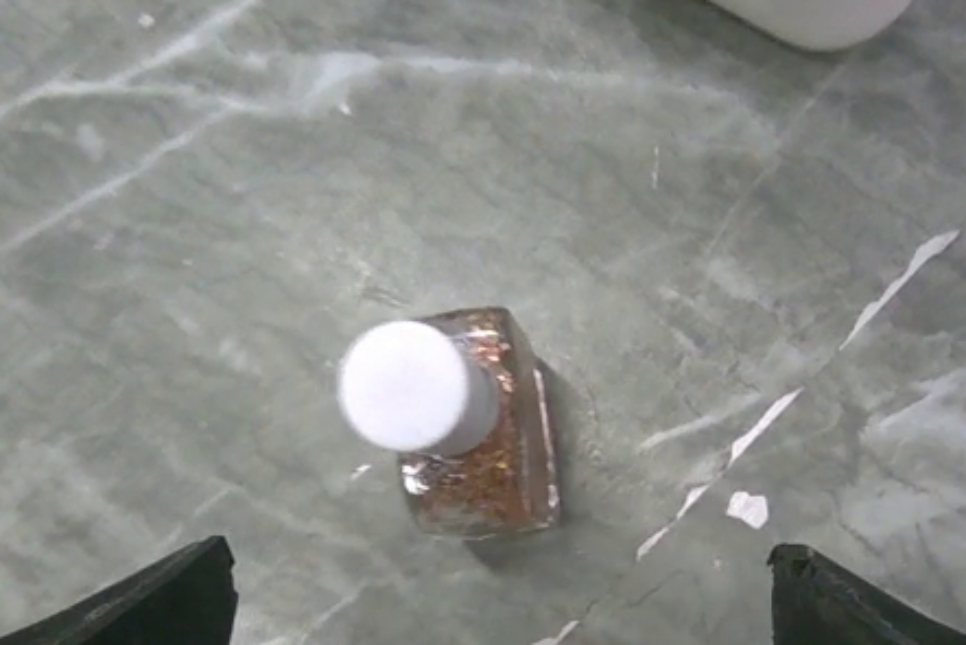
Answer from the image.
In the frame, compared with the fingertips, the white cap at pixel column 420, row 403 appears higher.
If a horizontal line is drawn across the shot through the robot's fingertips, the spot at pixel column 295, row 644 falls below it.
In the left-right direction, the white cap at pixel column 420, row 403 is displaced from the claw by 0.3 inches to the left.
